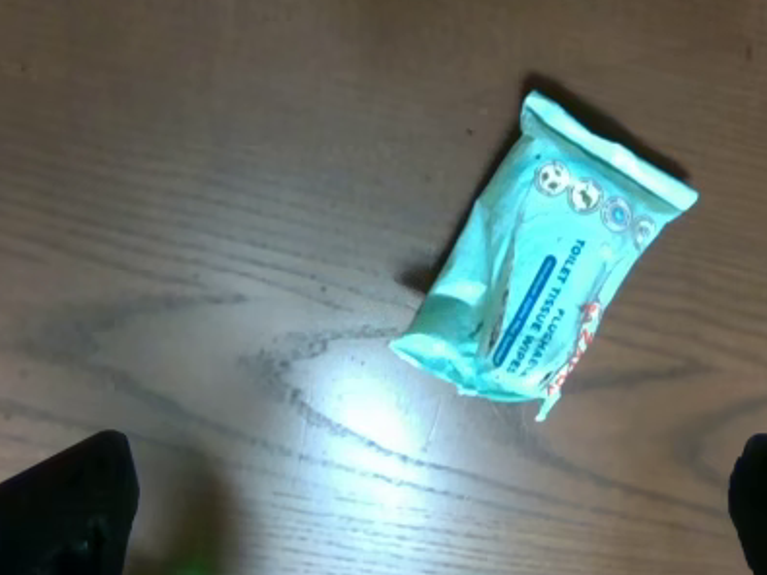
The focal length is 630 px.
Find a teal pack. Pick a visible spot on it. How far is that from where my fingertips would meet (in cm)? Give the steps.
Where the fingertips would meet: at (424, 471), depth: about 9.5 cm
Teal pack: at (544, 255), depth: about 24.7 cm
Forward = object depth - fingertip depth = 24.7 - 9.5 = 15.2 cm
Right of the fingertips: about 4.5 cm
Down from the fingertips: about -3.1 cm
Total distance = sqrt(forward^2 + right^2 + down^2) = sqrt(15.2^2 + 4.5^2 + (-3.1)^2) = 16.2 cm
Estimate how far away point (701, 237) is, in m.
0.288
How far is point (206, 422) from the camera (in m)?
0.296
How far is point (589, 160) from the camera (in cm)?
25.4
